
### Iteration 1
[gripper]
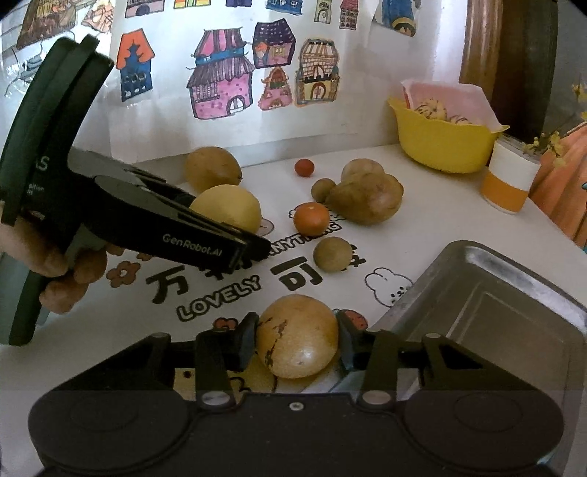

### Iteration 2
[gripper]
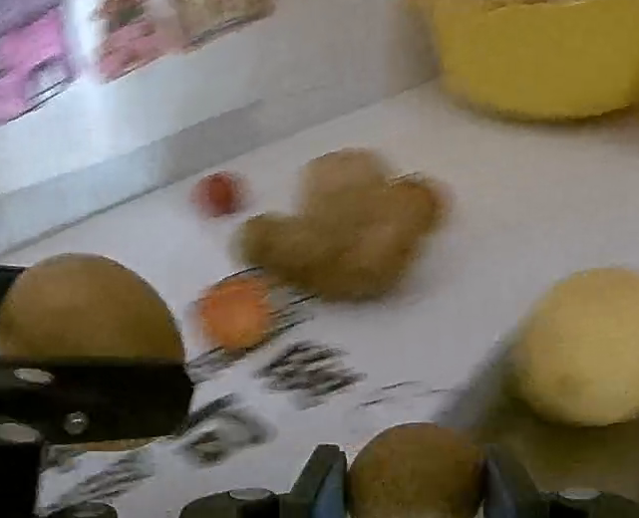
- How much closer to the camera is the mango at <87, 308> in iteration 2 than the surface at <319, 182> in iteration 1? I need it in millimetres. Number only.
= 96
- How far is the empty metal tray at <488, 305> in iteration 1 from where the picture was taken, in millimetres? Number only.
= 186
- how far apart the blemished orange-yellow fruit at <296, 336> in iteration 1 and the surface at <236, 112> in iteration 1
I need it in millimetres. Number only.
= 278
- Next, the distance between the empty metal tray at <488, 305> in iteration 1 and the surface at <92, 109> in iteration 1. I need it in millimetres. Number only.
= 427
